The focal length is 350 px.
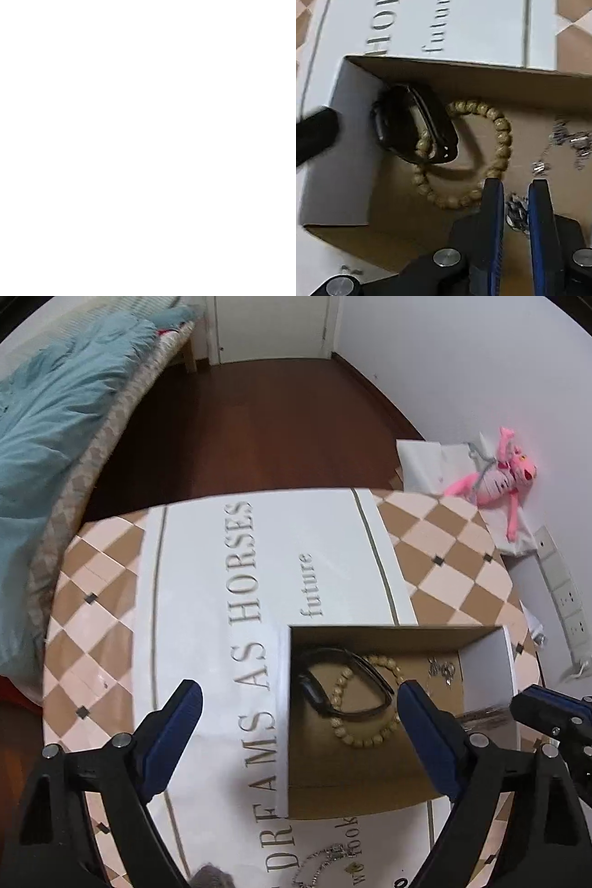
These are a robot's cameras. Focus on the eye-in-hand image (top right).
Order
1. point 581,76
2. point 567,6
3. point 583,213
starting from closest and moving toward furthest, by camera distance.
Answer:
1. point 581,76
2. point 583,213
3. point 567,6

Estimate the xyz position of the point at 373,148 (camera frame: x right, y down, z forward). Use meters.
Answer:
(-0.056, 0.001, 0.270)

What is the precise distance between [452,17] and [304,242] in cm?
25.0

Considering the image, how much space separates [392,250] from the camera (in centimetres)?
22.7

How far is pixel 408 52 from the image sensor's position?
291 millimetres

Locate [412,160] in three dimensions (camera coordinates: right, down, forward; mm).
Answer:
(-23, 10, 250)

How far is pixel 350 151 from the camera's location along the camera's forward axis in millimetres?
248

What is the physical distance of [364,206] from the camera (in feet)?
0.898

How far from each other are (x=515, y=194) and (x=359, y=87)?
0.132 meters

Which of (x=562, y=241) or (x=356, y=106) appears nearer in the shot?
(x=562, y=241)

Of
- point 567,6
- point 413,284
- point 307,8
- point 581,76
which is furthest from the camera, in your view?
point 307,8

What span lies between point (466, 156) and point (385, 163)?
71 mm

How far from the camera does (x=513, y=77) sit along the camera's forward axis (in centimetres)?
18.4

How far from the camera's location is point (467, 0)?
0.275m

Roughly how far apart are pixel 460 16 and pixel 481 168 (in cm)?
12.8

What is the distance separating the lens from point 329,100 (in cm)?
22.2

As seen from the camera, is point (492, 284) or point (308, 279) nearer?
point (492, 284)

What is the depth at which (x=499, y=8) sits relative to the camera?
260 millimetres

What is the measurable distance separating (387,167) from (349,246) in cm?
8.2

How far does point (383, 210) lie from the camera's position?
0.273 meters

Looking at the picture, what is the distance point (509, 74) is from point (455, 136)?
2.80 inches

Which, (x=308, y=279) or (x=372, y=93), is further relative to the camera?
(x=308, y=279)

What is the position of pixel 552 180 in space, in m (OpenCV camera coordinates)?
(0.071, 0.022, 0.220)
